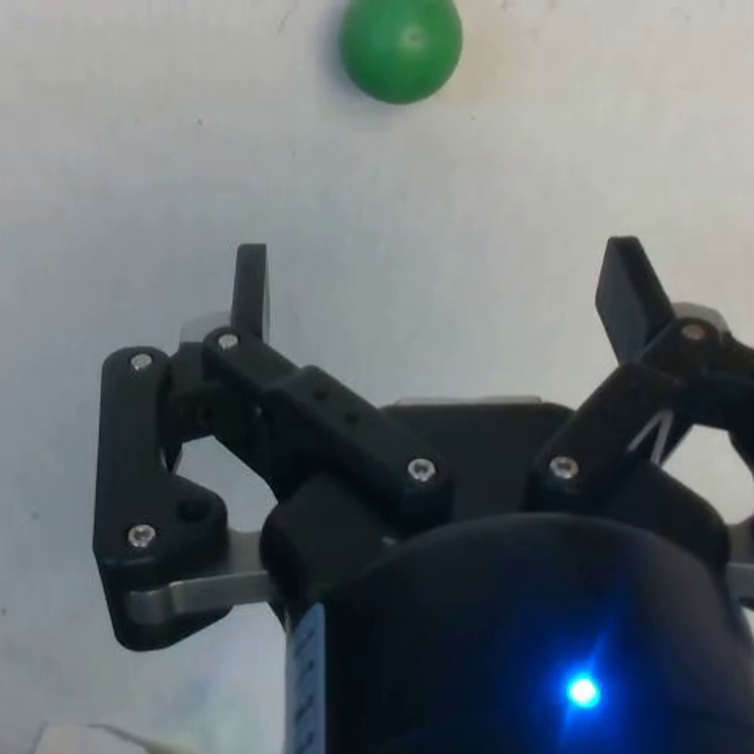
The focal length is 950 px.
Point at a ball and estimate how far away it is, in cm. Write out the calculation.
Location: (401, 43)
Opposite edges: (340, 52), (461, 52)
Apparent span = 461 - 340 = 121 px
True span: about 4.2 cm
Distance from the camera = focal length * true span / apparent span = 950 * 4.2 / 121 = 33.0 cm
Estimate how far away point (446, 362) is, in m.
0.447
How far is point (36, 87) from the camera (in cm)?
38.6
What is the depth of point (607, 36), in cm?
35.6
